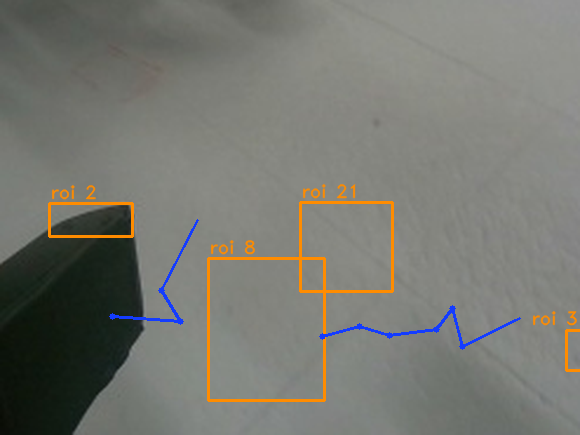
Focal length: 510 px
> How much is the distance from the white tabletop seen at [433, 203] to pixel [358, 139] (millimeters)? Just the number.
42
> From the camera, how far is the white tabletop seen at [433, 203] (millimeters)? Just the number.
179
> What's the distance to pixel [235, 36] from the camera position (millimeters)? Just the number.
251
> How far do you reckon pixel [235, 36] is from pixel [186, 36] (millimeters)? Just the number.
26
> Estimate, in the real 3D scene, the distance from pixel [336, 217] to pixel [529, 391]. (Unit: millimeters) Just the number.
83
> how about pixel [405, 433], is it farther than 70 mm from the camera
Yes
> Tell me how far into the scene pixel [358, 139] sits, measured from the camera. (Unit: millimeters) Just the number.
201
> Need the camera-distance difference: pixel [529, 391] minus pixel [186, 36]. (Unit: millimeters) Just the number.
-118
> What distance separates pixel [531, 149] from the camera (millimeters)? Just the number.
182
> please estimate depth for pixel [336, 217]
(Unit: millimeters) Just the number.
185
